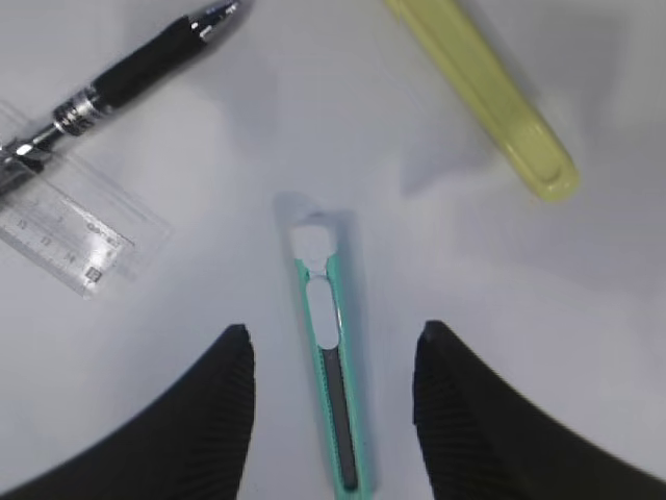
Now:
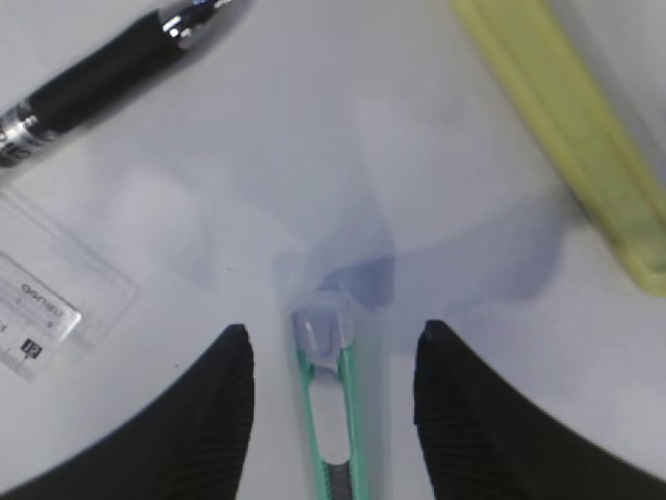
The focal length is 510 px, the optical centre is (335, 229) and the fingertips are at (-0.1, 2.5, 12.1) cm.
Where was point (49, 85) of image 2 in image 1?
[109, 72]
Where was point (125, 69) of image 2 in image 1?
[165, 57]
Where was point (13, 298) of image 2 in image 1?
[80, 235]
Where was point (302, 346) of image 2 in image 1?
[298, 256]
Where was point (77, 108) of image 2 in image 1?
[129, 88]
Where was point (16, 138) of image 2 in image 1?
[84, 111]
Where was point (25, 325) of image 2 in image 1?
[89, 257]
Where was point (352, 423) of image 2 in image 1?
[339, 315]
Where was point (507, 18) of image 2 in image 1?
out of view
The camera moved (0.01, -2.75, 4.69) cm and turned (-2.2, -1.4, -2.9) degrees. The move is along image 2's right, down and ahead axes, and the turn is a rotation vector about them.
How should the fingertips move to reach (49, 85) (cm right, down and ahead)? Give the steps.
In image 1: (109, 72)
Lens distortion: small
Without the rotation = (109, 72) rotated by (2.2, 1.4, 2.9) degrees = (130, 41)
Shift in x = 130 - 49 = 81 px
Pixels from centre = 130 - 335 = -205 px
Depth = (focal length × move right - pixels from centre × move ahead) / shift = (510 × 0.01 - (-205) × 4.69) / 81 = (5.1 - (-961.45)) / 81 = 966.55 / 81 = 11.9 cm
Right of the camera = (x - centre x) × depth / focal length = (49 - 335) × 11.9 / 510 = -6.7 cm
Down from the camera = (y - centre y) × depth / focal length = (85 - 229) × 11.9 / 510 = -3.4 cm
From the fingertips = (right, down, depth) - fingertips = (-6.7, -3.4, 11.9) - (-0.1, 2.5, 12.1) = (-6.6, -5.9, -0.2) cm
Is that point where the fingertips would close? no
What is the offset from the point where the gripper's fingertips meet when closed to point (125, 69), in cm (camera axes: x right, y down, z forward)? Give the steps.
In image 1: (165, 57)
Lens distortion: small
Without the rotation = (165, 57) rotated by (2.2, 1.4, 2.9) degrees = (186, 28)
Shift in x = 186 - 125 = 61 px
Pixels from centre = 186 - 335 = -149 px
Depth = (focal length × move right - pixels from centre × move ahead) / shift = (510 × 0.01 - (-149) × 4.69) / 61 = (5.1 - (-698.81)) / 61 = 703.91 / 61 = 11.5 cm
Right of the camera = (x - centre x) × depth / focal length = (125 - 335) × 11.5 / 510 = -4.7 cm
Down from the camera = (y - centre y) × depth / focal length = (69 - 229) × 11.5 / 510 = -3.6 cm
From the fingertips = (right, down, depth) - fingertips = (-4.7, -3.6, 11.5) - (-0.1, 2.5, 12.1) = (-4.6, -6.1, -0.6) cm
Is that point where the fingertips would close? no
